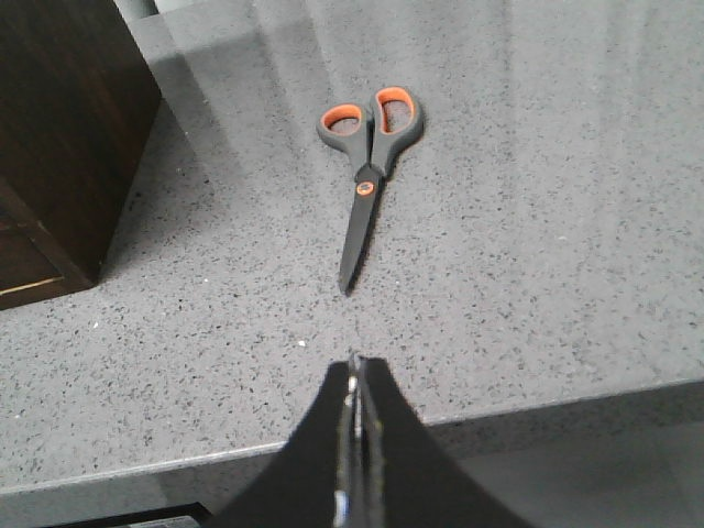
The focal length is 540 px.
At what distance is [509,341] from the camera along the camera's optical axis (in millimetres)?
247

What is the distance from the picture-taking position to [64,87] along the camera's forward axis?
0.349m

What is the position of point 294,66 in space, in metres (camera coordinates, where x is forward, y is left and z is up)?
(0.505, 0.058, 0.174)

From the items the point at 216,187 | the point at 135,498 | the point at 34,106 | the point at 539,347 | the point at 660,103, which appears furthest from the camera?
the point at 216,187

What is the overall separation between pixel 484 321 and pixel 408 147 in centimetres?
15.7

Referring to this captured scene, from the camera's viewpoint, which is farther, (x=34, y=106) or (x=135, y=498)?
(x=34, y=106)

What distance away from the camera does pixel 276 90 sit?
0.478 meters

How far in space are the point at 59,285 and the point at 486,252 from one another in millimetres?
258

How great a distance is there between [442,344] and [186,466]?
128 mm

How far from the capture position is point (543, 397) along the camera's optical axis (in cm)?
22.4

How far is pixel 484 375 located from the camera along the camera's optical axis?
238mm

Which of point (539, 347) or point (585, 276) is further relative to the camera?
point (585, 276)

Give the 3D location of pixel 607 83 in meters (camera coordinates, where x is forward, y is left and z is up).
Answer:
(0.370, -0.171, 0.116)

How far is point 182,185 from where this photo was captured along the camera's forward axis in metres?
0.402

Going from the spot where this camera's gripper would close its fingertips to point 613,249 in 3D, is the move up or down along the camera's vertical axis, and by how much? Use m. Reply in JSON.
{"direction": "up", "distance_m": 0.034}

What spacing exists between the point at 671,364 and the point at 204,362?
21.6 cm

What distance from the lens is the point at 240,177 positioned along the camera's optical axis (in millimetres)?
393

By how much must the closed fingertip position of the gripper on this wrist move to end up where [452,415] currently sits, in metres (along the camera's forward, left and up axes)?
(0.112, -0.040, -0.037)

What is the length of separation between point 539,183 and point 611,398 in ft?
0.451

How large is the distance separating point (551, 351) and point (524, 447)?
1.81 inches

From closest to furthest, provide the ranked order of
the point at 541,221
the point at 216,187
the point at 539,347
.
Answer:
the point at 539,347 < the point at 541,221 < the point at 216,187

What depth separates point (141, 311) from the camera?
317mm

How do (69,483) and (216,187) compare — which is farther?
(216,187)

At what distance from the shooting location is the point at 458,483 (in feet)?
0.231

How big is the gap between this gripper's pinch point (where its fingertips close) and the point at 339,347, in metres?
0.151

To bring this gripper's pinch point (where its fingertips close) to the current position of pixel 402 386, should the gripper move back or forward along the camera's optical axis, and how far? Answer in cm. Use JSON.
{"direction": "forward", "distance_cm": 12.6}

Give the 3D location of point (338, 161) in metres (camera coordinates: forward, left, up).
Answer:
(0.380, 0.013, 0.065)
